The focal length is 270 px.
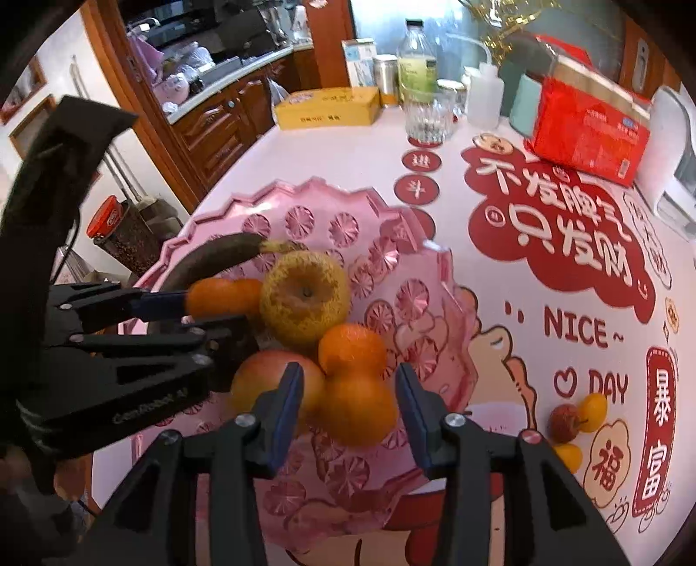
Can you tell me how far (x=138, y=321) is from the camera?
18.8cm

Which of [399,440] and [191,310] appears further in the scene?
[191,310]

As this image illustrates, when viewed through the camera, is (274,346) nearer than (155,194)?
Yes

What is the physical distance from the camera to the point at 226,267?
0.21 metres

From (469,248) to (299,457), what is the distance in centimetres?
24.1

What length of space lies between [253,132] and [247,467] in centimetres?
168.9

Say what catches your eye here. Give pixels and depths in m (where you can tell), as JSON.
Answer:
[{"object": "reddish apple", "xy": [261, 384]}, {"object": "lychee", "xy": [563, 425]}, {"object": "pink scalloped bowl", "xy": [279, 191], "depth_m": 0.223}]

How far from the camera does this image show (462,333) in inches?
5.44

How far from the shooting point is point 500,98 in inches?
12.18

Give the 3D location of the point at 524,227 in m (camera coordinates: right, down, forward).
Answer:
(0.203, -0.084, 0.252)

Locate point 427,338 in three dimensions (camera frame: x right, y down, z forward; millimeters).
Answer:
(49, 24, 159)

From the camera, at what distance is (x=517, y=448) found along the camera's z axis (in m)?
0.06

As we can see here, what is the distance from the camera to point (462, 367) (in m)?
0.13

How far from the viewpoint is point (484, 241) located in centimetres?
24.8

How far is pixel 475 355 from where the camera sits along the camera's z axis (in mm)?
197

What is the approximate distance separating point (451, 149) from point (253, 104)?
1.45m

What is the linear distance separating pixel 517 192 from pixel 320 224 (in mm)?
266

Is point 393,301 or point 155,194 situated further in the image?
point 155,194
